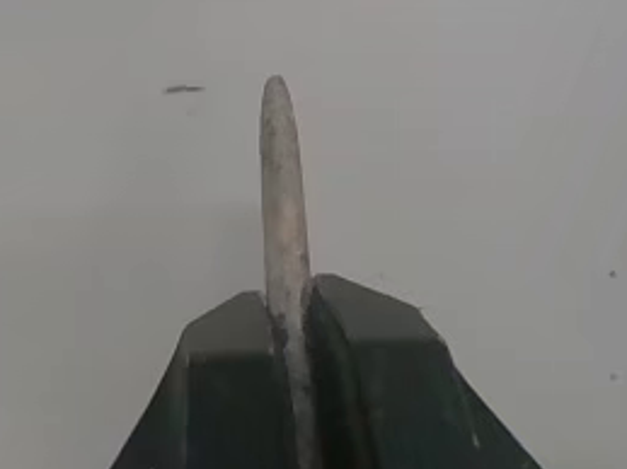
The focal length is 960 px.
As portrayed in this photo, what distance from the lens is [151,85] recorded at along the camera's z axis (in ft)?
0.496

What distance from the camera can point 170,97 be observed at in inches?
5.91

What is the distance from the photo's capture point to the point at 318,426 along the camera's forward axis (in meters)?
0.084

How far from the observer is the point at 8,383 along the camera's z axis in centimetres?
12.5

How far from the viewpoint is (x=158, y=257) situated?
0.135 metres

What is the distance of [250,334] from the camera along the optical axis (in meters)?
0.082

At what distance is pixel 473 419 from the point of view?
0.239ft

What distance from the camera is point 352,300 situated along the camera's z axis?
0.089 metres
